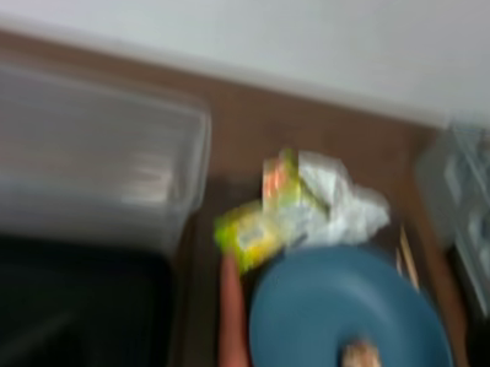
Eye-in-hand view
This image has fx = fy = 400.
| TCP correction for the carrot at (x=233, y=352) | Left 1.6 inches, down 7.8 inches |
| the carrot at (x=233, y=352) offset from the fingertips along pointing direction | 6.8 inches |
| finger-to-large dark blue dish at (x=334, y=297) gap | 13.7 inches |
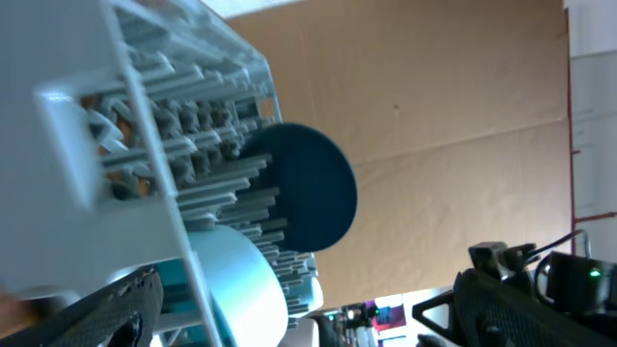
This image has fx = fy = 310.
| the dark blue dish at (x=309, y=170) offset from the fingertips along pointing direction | 13.6 inches |
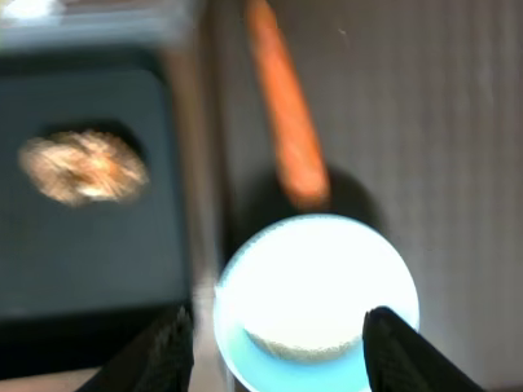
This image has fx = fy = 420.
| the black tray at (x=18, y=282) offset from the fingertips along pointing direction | 5.7 inches |
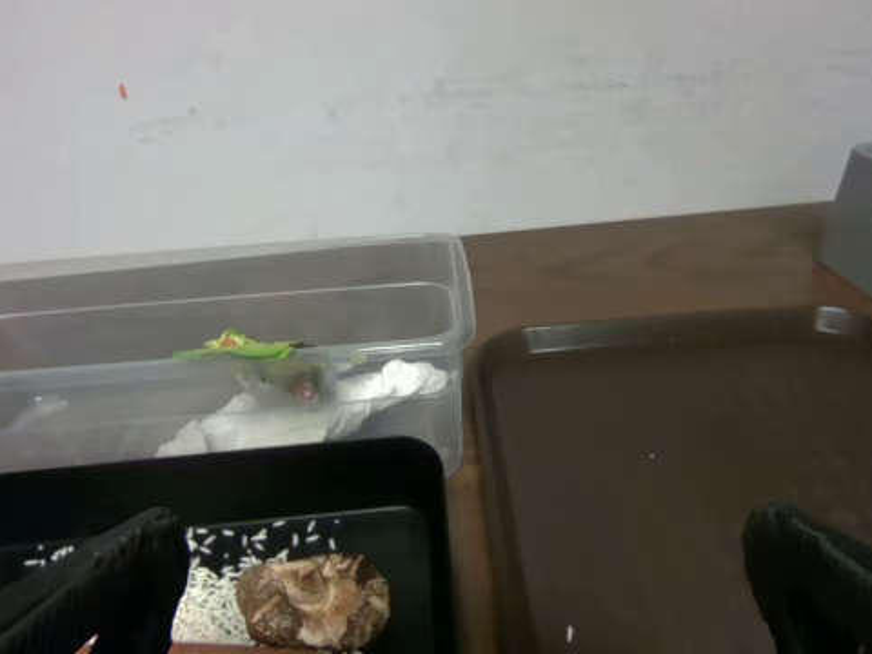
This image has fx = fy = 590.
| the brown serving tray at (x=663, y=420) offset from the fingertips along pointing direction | 8.9 inches |
